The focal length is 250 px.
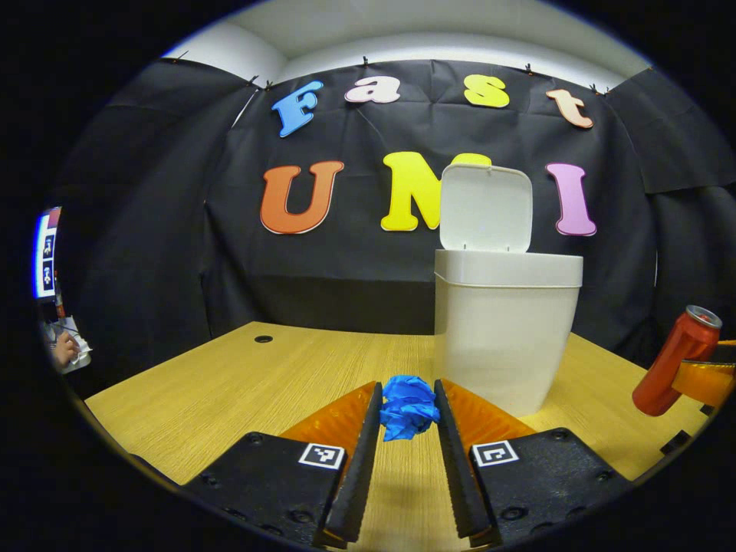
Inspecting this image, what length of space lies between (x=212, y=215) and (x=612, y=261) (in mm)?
1348

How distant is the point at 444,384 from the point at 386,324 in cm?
53.4

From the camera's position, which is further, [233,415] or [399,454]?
[233,415]

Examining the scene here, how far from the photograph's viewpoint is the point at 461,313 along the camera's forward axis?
234 millimetres

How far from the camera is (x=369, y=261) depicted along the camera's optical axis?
0.66m

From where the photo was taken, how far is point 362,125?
0.67m

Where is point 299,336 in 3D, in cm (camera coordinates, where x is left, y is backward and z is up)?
(19.5, -64.5, -18.8)

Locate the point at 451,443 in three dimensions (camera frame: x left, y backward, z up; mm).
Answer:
(-30, -72, -77)

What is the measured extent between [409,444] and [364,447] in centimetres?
23.6

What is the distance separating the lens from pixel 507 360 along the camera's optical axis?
0.23m

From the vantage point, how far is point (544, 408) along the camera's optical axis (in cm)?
25.7

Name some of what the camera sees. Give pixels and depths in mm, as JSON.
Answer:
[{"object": "wooden desk", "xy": [244, 383], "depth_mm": 373}]

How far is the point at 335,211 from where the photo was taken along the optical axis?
2.227 ft

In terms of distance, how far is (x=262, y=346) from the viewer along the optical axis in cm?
56.1

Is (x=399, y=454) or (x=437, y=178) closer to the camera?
(x=399, y=454)

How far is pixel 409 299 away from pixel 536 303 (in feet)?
1.44

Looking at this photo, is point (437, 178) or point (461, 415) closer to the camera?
point (461, 415)

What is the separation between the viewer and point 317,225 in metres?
0.69
